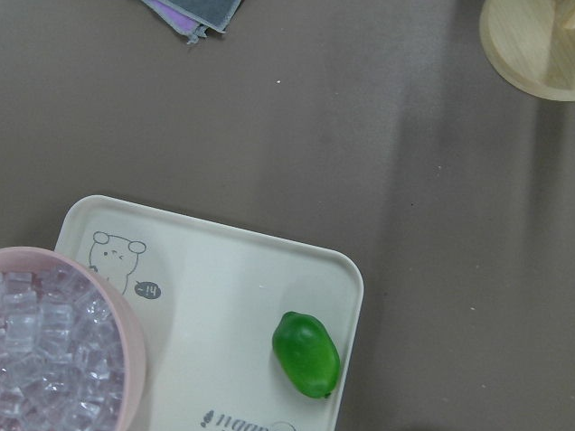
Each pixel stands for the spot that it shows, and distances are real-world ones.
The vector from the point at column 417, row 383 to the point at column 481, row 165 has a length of 0.204 m.
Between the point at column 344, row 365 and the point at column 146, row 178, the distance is 0.268 m.
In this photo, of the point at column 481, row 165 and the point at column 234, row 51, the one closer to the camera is the point at column 481, row 165.
